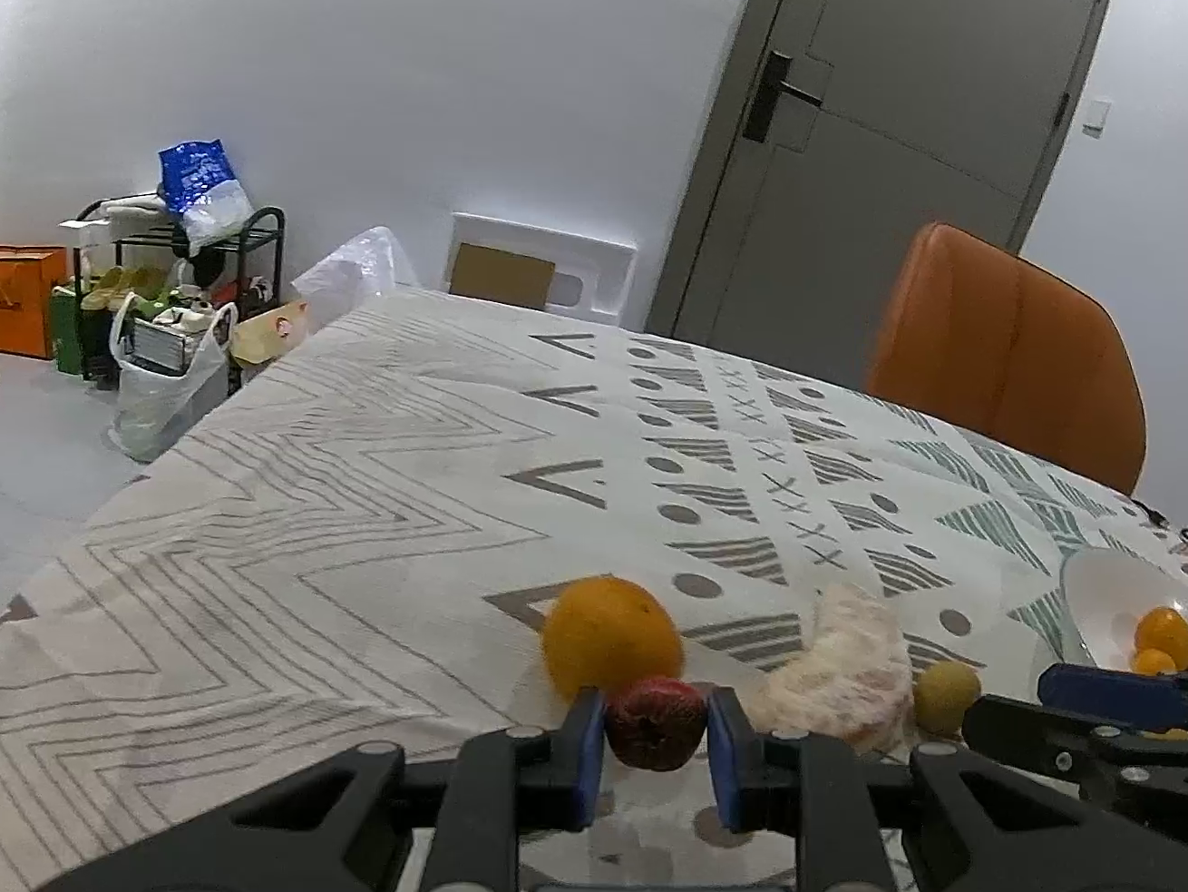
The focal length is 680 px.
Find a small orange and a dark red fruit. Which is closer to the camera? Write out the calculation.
Small orange: pixel (608, 635), depth ~ 18.0 cm
Dark red fruit: pixel (657, 717), depth ~ 14.0 cm
Depths: 14.0 < 18.0
Closer: dark red fruit
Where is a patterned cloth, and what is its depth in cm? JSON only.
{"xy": [350, 553], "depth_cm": 21.4}
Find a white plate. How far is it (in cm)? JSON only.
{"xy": [1111, 586], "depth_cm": 30.9}
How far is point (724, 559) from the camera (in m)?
0.268
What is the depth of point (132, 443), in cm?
122.9
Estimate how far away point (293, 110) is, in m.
1.247
